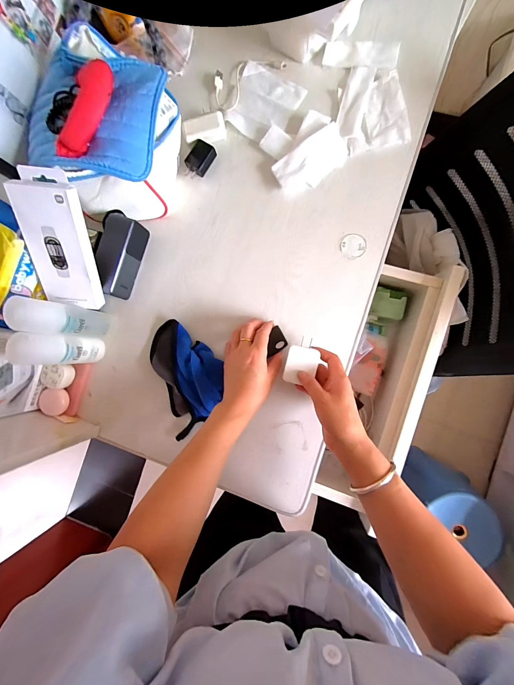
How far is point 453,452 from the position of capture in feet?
3.894

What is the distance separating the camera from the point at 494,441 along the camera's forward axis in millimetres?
1114

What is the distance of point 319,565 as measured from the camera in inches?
12.84

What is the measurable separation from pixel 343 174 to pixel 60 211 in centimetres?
42.6

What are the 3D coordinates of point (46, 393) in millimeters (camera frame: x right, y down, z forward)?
(-363, 89, 470)

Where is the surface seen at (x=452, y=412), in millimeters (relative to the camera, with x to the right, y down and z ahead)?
(847, 304, 1184)

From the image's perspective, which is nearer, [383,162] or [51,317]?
[51,317]

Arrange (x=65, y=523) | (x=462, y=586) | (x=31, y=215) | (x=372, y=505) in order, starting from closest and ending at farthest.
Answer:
(x=462, y=586) < (x=372, y=505) < (x=31, y=215) < (x=65, y=523)

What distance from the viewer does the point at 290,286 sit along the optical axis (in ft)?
1.513

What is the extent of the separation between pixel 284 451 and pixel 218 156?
51.7 cm

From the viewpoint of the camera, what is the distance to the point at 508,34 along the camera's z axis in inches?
31.46

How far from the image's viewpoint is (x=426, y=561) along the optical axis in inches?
10.77

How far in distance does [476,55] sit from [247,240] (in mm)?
1112

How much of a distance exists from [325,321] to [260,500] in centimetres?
31.0

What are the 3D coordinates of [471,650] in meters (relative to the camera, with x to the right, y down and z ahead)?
(0.169, 0.242, 0.215)

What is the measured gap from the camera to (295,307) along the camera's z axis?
0.459m

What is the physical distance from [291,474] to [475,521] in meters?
0.847

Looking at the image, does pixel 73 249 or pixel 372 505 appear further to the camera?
pixel 73 249

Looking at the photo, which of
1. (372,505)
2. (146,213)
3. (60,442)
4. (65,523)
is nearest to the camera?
(372,505)

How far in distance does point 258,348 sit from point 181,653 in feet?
0.967

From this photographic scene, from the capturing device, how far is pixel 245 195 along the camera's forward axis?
48.3 cm

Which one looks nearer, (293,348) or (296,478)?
(293,348)

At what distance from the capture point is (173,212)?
0.489 meters
